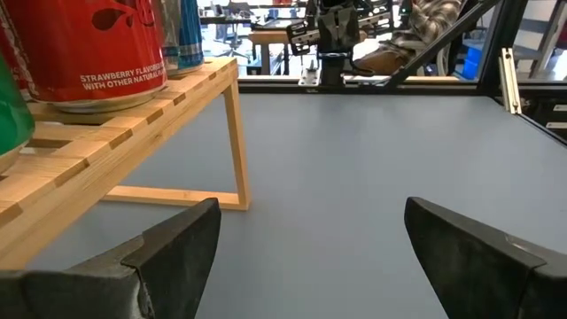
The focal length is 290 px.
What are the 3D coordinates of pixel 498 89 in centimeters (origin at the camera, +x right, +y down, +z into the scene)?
(48.6, -16.5, 65.0)

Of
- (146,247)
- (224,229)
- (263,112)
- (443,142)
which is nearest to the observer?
(146,247)

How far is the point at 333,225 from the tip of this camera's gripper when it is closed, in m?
0.196

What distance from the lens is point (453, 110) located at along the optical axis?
1.880ft

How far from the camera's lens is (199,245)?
0.087 meters

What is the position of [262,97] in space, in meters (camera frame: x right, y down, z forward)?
(-0.056, -0.154, 0.680)

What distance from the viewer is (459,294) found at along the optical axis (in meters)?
0.078

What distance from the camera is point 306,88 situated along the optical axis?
701 millimetres

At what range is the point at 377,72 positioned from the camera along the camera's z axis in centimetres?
74.6

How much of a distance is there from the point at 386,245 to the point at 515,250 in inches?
8.53

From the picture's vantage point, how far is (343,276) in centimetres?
24.0

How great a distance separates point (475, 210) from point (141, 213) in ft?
1.205

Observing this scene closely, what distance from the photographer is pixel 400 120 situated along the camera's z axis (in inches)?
21.01

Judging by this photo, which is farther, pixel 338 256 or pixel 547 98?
pixel 547 98

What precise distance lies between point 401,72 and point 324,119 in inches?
10.74

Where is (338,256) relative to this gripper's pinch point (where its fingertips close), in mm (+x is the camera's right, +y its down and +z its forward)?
(38, 67, 150)

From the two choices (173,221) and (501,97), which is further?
(501,97)

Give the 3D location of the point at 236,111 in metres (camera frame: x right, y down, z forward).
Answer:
(-0.049, -0.050, 0.282)

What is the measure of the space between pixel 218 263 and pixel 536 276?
238 millimetres

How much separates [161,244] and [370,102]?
0.617 metres

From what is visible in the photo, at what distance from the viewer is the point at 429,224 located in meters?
0.091

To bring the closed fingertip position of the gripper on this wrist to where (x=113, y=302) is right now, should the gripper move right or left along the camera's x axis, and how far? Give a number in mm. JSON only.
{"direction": "left", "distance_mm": 42}

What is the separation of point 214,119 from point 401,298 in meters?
0.451

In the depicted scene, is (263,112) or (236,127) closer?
(236,127)

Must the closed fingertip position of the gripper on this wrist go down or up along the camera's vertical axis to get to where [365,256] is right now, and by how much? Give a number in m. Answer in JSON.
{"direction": "down", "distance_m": 0.066}

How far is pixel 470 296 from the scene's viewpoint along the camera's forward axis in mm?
74

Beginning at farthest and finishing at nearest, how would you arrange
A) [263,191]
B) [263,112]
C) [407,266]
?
[263,112], [263,191], [407,266]
